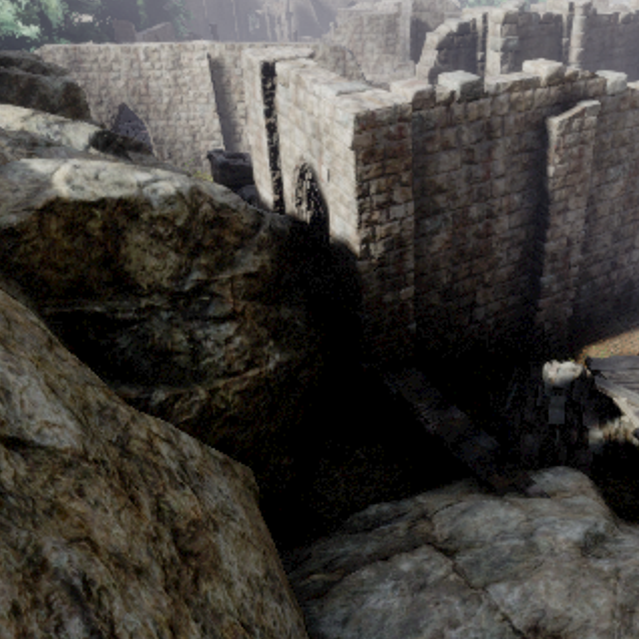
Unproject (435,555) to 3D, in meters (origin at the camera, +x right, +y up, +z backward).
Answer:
(1.84, -3.61, -10.02)

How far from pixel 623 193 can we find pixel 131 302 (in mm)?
12651

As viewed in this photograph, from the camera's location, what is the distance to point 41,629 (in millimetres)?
4978

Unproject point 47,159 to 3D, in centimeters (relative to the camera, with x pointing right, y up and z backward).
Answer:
(-427, 263, -1122)

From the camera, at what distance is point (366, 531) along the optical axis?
11417 millimetres

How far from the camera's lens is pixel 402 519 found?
11.3 metres

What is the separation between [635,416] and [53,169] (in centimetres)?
1152

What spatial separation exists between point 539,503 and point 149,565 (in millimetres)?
6916

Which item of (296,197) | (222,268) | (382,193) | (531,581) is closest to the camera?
(531,581)

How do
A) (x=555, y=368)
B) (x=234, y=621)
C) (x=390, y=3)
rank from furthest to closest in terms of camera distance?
(x=390, y=3), (x=555, y=368), (x=234, y=621)

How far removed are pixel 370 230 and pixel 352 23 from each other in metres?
31.1

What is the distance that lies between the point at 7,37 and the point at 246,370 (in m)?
38.7

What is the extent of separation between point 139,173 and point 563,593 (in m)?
9.07

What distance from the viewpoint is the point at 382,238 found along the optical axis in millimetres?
12977

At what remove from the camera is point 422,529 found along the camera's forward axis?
10853 mm

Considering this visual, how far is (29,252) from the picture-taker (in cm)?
950

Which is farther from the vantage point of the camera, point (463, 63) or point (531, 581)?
point (463, 63)

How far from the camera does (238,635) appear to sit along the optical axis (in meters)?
6.91

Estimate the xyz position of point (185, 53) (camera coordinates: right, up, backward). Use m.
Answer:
(-6.23, 12.97, -31.94)

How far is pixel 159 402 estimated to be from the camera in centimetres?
959

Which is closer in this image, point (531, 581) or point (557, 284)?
point (531, 581)

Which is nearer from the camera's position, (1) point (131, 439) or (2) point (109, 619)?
(2) point (109, 619)

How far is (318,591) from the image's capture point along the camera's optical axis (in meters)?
9.97
